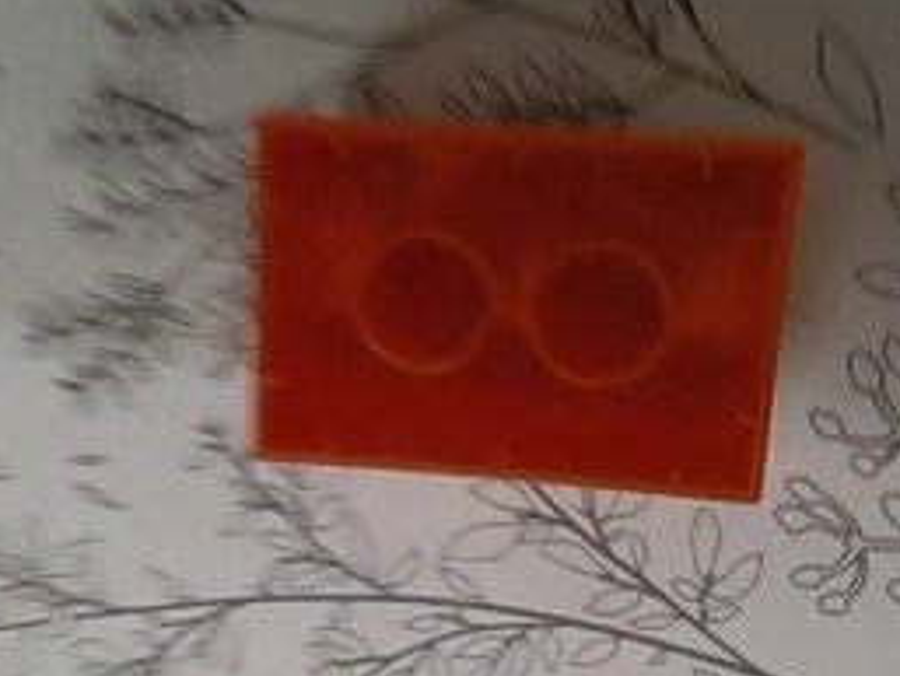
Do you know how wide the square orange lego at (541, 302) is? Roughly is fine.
3 centimetres
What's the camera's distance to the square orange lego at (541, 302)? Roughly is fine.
12 centimetres
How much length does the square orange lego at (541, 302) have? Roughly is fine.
5 centimetres
